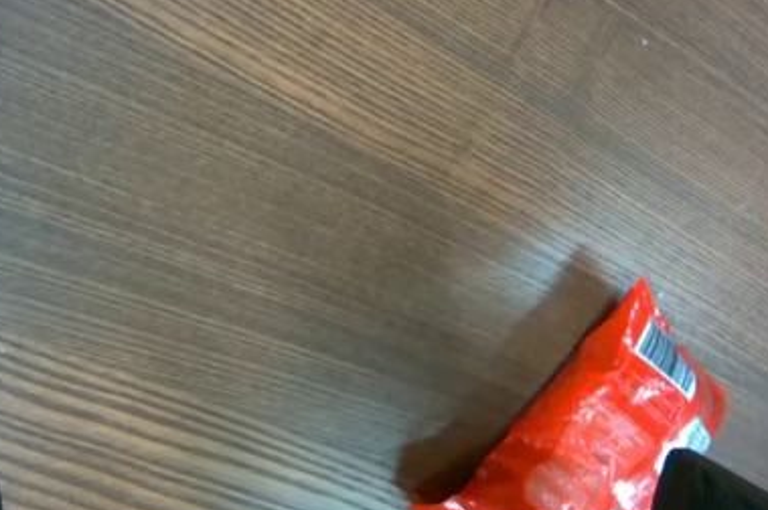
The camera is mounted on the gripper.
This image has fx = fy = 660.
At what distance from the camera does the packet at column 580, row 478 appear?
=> Estimated at 11.5 in.
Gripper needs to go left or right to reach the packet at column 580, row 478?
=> Right for the packet at column 580, row 478.
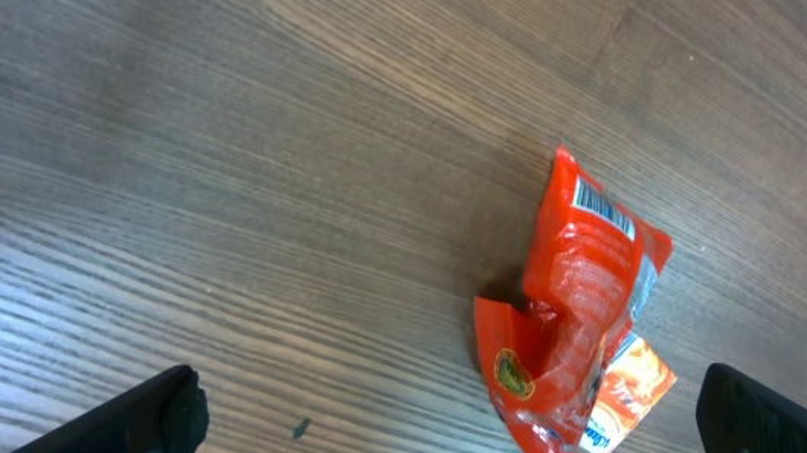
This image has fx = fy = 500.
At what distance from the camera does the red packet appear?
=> Estimated at 9.4 in.
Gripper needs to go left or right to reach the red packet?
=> Right for the red packet.
